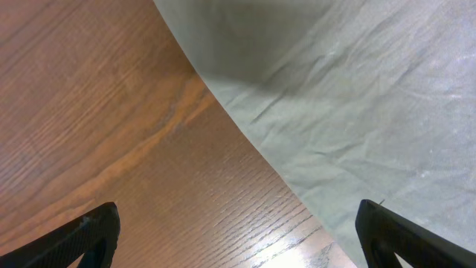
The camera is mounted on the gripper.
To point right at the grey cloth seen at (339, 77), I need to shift 3.5 inches right and 1.1 inches up.
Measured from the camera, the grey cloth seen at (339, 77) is 8.2 inches away.
